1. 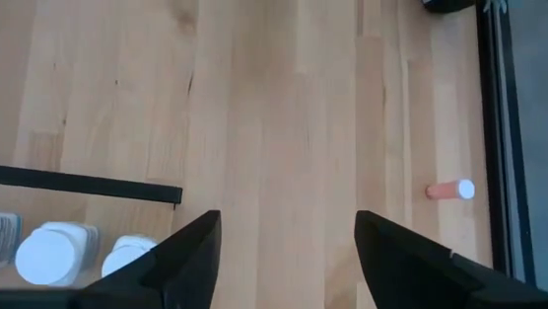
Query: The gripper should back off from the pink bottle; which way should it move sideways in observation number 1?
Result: left
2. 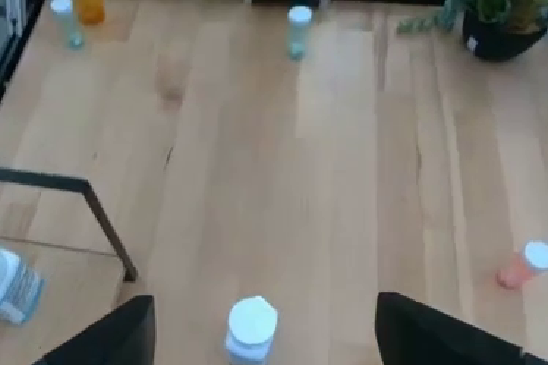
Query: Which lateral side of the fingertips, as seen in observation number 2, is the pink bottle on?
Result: right
